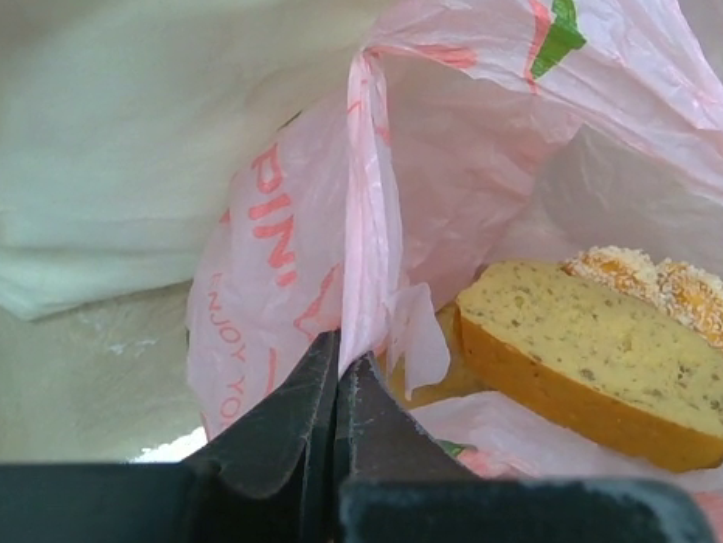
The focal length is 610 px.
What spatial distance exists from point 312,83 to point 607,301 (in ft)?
0.499

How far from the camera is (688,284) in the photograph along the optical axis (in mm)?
279

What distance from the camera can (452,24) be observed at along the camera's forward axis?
0.553ft

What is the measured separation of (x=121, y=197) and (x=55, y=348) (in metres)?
0.137

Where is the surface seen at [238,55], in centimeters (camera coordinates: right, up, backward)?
(-4.4, 7.8, -21.5)

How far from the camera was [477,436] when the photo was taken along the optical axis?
213mm

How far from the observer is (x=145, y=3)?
0.185m

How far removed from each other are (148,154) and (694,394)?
22.5cm

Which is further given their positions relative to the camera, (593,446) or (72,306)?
(72,306)

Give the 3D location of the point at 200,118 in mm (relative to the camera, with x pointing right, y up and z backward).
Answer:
(-62, 59, -233)

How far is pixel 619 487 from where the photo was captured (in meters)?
0.035

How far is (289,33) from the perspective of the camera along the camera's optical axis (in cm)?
21.7

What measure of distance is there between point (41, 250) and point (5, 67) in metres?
0.128

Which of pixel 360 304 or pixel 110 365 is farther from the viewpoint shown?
pixel 110 365

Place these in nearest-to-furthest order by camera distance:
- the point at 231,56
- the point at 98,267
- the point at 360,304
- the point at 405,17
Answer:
the point at 360,304 < the point at 405,17 < the point at 231,56 < the point at 98,267

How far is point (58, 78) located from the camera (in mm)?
203

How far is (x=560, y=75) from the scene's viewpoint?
176 millimetres

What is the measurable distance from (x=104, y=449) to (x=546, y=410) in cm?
24.0

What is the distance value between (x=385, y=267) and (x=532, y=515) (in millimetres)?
99

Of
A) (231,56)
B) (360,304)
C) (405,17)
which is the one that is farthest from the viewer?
(231,56)

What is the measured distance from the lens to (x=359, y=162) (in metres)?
0.137

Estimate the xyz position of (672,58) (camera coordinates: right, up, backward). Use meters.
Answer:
(0.095, 0.065, -0.179)

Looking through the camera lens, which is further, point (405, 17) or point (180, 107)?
point (180, 107)
